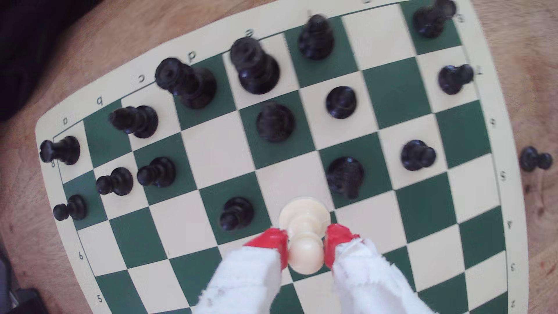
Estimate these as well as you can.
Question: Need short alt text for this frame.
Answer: Gripper holding a piece over a chessboard

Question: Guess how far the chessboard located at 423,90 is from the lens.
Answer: 20.2cm

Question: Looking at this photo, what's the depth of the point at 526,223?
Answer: 20.8cm

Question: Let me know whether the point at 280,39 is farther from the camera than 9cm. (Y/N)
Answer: Y

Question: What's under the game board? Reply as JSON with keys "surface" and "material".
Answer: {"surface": "tabletop or floor", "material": "wood or wood-look"}

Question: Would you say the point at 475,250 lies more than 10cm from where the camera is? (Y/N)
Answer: Y

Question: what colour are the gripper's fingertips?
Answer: Red

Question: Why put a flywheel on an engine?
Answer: It stores rotational energy and smooths out the uneven power pulses.

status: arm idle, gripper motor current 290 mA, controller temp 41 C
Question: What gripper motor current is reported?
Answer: 290 mA

